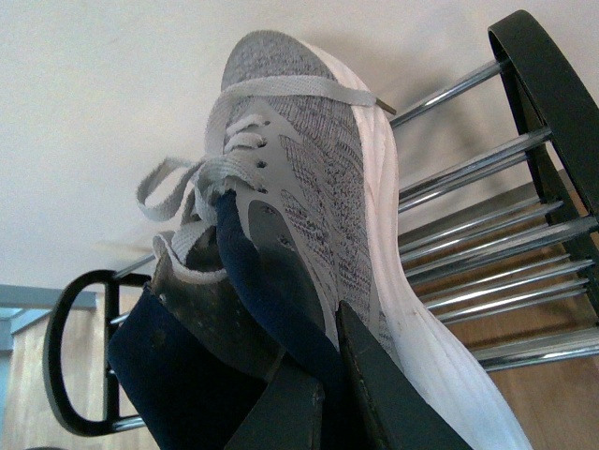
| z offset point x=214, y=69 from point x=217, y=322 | 6.1 inches |
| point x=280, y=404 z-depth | 2.5 inches |
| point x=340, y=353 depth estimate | 3.3 inches |
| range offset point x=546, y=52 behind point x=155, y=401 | 2.5 inches |
